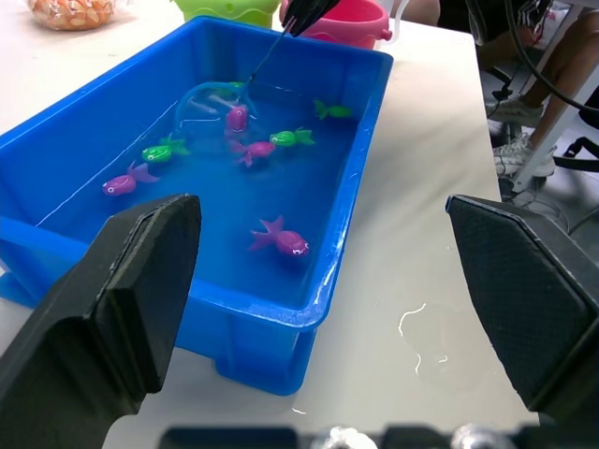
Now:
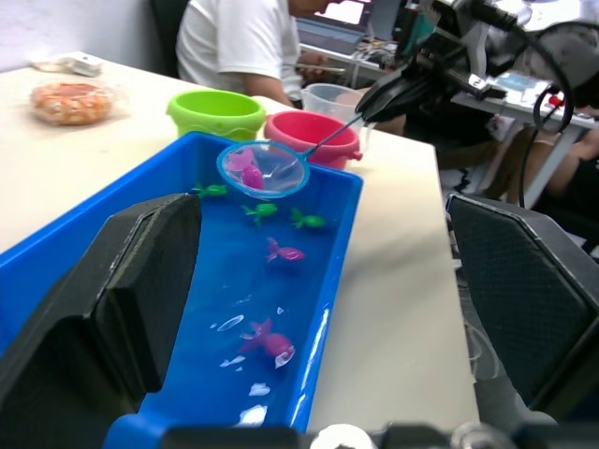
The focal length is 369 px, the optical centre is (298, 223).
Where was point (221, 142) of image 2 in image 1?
[232, 26]
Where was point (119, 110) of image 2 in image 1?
[124, 13]
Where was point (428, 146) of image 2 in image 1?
[467, 37]
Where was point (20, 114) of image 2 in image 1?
[19, 21]
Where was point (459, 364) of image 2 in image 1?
hidden
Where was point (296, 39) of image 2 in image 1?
out of view
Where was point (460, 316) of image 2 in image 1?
hidden
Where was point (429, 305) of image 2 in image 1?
hidden
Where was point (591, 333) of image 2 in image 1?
on the gripper
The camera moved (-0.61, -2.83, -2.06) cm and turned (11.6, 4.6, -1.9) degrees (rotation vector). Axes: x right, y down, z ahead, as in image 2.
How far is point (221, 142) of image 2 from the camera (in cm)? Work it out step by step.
In image 1: (232, 26)
Lens distortion: small
Without the rotation = (232, 26) rotated by (-11.6, -4.6, 1.9) degrees = (213, 109)
Shift in y = 109 - 142 = -33 px
Pixels from centre = 109 - 223 = -114 px
Depth = (focal length * move down - pixels from centre * move ahead) / shift = (369 * (-2.83) - (-114) * (-2.06)) / (-33) = (-1044.27 - 234.84) / (-33) = -1279.11 / (-33) = 38.8 cm
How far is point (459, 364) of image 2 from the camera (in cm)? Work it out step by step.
In image 1: hidden, so can't triangulate
Depth: about 30.9 cm
